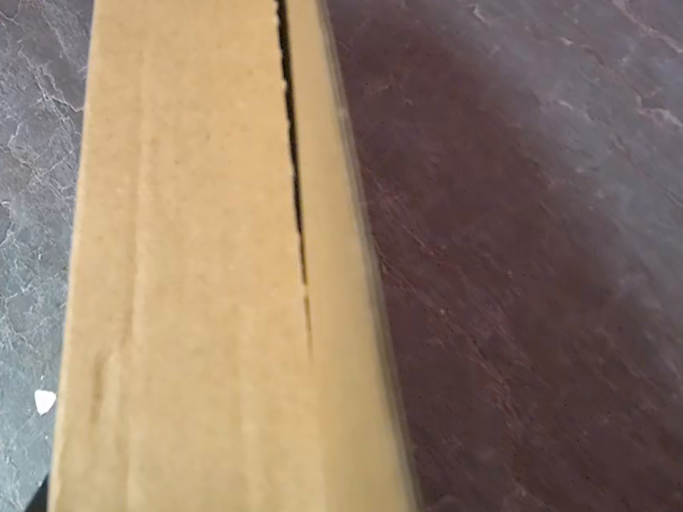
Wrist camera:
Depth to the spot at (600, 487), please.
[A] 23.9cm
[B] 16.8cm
A
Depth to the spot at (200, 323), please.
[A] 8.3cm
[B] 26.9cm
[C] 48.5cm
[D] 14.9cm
A
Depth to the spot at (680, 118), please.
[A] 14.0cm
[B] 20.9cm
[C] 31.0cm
C
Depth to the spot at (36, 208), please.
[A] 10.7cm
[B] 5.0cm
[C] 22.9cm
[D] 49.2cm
C
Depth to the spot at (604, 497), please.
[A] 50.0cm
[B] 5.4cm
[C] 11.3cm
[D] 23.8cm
D
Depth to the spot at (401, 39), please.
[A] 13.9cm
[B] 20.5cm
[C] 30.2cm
C
